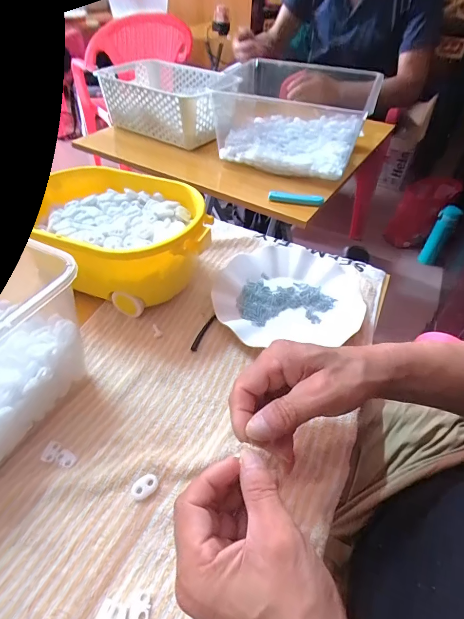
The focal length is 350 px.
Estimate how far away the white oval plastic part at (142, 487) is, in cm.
29.0
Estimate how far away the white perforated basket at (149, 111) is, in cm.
82.9
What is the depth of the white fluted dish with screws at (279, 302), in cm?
44.5
